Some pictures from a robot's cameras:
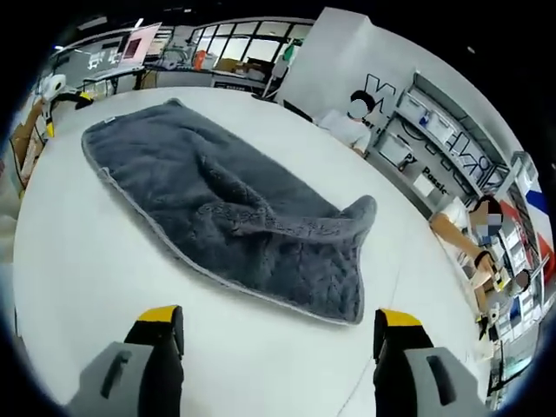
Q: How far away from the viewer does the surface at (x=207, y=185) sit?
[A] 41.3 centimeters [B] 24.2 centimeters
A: [B]
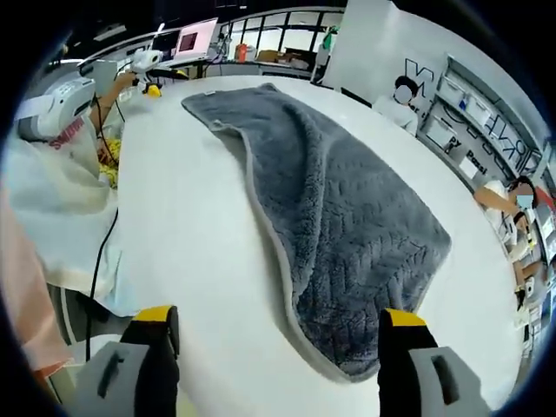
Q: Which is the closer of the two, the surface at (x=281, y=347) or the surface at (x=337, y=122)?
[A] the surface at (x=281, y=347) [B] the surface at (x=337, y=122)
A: [A]
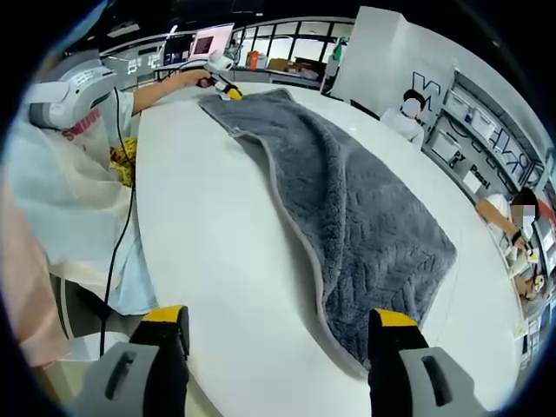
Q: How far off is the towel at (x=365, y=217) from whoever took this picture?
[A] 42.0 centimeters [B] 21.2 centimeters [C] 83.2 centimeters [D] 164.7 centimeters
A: [B]
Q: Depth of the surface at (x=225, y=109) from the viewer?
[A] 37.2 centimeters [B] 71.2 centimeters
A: [A]
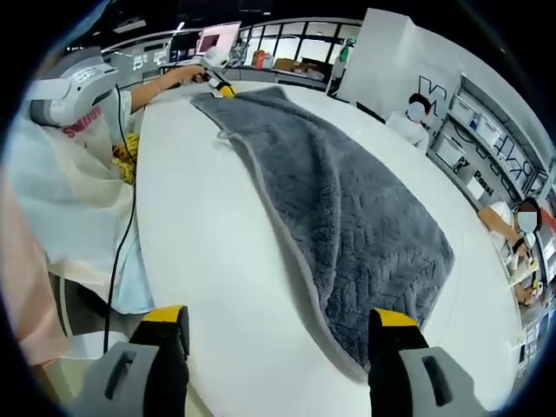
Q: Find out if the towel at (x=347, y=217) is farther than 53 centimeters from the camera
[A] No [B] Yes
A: [A]
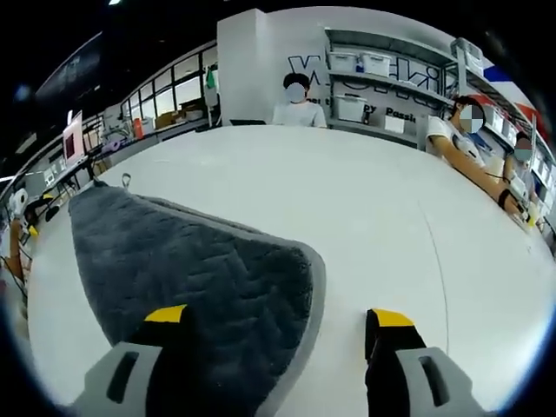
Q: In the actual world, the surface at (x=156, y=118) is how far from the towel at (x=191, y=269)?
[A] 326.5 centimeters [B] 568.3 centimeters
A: [A]
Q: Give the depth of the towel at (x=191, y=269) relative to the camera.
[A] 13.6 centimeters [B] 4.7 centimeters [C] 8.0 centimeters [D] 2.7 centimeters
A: [A]
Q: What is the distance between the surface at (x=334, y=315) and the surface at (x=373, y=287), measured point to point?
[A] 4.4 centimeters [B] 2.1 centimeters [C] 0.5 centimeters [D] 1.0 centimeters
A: [A]
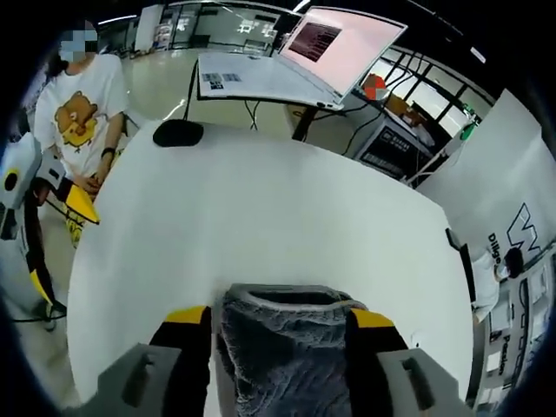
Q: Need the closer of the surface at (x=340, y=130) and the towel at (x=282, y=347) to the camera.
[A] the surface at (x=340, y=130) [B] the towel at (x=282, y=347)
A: [B]
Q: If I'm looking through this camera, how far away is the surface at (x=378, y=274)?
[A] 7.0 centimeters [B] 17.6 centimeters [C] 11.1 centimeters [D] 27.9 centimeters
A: [D]
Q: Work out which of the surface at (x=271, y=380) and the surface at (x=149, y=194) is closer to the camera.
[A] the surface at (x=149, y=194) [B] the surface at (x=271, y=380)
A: [B]
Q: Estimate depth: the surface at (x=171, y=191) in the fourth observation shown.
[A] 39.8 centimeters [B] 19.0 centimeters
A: [B]
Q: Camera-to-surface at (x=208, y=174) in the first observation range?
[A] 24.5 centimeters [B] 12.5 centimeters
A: [A]
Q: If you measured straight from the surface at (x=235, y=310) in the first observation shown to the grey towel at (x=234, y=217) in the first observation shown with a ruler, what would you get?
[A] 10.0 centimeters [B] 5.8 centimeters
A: [A]
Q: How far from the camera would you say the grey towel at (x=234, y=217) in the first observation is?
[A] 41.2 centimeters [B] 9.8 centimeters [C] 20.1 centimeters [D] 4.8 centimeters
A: [C]
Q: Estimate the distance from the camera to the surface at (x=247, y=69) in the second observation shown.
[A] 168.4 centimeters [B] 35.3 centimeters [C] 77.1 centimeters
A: [A]
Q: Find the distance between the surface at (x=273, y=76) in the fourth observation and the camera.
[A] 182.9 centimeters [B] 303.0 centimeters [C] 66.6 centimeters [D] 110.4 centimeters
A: [A]
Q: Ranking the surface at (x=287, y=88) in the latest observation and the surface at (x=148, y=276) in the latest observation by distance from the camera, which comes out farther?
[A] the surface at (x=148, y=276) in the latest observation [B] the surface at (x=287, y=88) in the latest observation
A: [B]
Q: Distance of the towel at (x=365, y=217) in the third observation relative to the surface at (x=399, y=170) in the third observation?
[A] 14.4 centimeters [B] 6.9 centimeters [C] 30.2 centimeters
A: [C]
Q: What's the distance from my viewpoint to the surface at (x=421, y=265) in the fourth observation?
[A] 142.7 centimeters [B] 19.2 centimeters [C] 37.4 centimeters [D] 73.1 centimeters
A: [B]
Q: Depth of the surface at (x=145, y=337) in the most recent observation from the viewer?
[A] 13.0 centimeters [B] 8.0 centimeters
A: [A]
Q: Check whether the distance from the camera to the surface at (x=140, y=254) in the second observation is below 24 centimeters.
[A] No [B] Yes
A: [B]
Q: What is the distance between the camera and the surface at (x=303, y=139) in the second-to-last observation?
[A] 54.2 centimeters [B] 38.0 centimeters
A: [A]
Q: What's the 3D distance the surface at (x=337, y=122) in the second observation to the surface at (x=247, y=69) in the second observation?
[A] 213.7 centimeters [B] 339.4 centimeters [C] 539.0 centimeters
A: [A]
